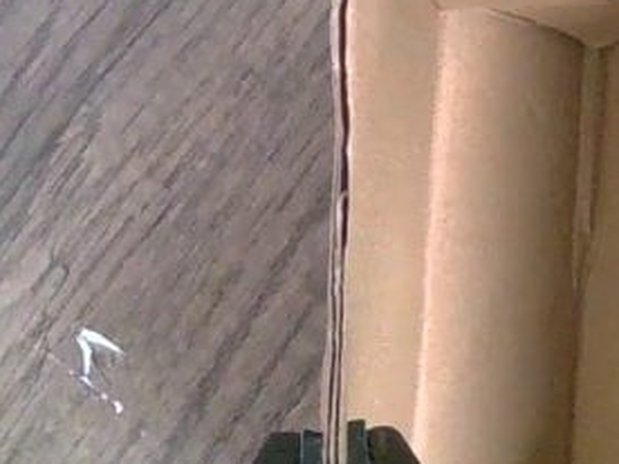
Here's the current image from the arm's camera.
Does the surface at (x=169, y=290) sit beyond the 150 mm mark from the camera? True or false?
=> true
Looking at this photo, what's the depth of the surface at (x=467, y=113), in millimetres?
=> Approximately 212 mm.
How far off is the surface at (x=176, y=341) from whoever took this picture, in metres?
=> Estimated at 0.232 m.
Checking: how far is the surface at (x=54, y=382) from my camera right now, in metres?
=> Estimated at 0.232 m.
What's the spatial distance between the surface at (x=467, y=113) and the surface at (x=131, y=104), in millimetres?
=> It comes to 88 mm.
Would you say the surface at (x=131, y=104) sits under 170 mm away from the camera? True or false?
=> false
